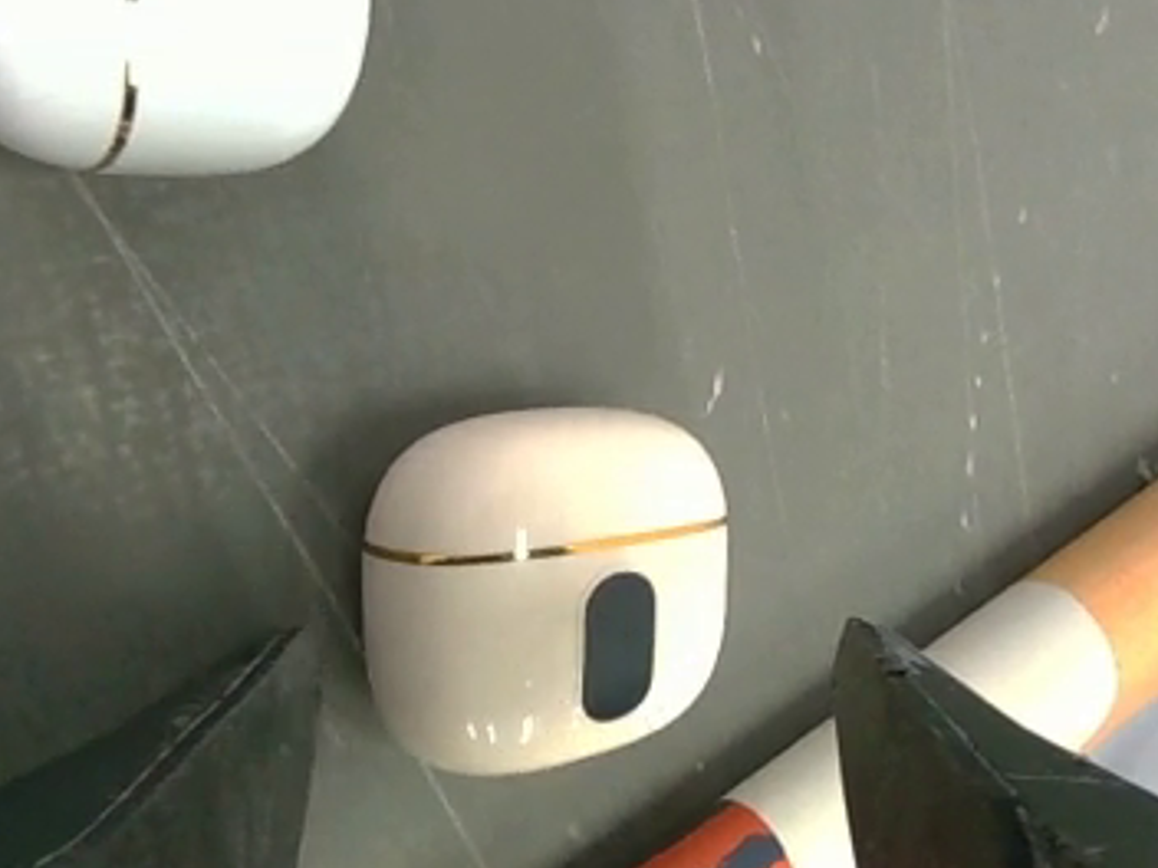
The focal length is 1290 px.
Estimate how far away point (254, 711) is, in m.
0.12
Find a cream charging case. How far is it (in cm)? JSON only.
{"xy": [541, 544], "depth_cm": 14.9}
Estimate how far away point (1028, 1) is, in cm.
25.4
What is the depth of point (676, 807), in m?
0.20
